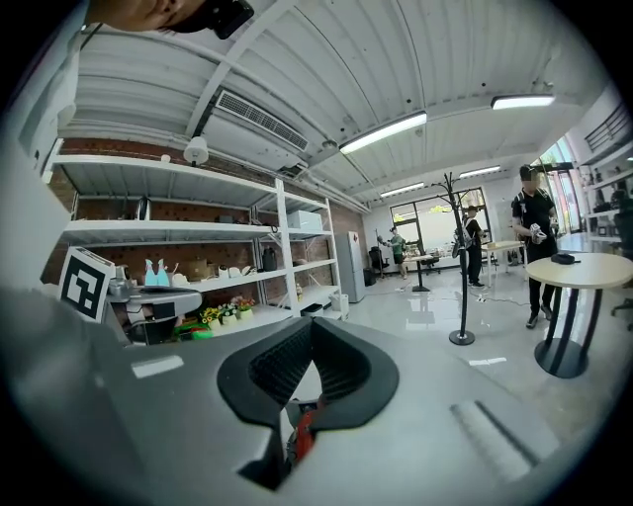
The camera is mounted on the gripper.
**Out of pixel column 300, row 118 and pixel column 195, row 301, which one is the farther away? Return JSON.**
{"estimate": "pixel column 300, row 118"}

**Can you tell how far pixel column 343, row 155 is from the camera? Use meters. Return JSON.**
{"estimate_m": 2.47}

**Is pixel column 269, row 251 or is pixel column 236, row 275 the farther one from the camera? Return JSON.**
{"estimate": "pixel column 269, row 251"}

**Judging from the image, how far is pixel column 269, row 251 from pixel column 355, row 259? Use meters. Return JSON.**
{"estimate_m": 2.06}

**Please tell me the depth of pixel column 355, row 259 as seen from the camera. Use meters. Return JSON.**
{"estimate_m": 2.95}

